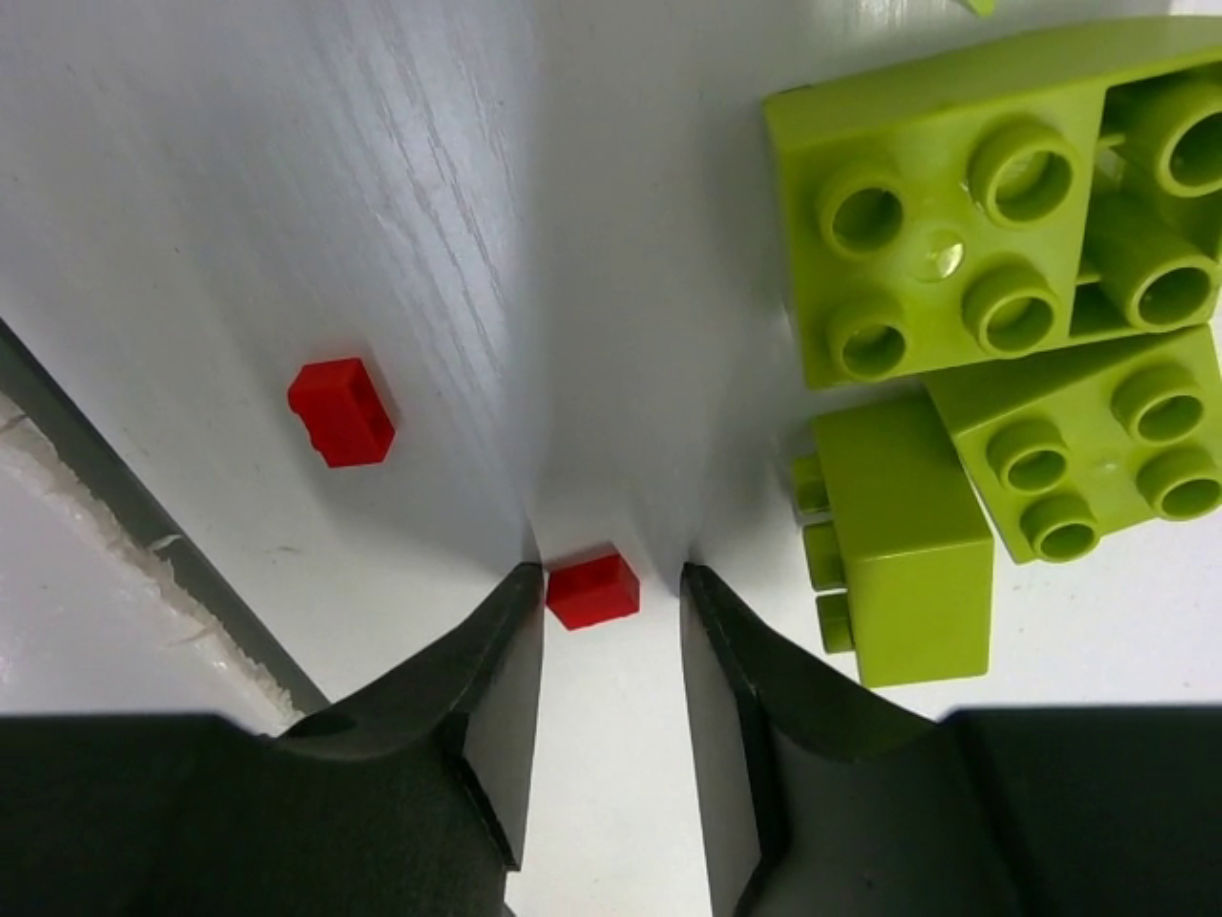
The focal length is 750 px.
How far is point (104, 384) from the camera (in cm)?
12.2
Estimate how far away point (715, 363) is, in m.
0.115
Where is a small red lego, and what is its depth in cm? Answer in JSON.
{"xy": [333, 396], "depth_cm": 11.5}
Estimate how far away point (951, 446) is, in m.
0.107
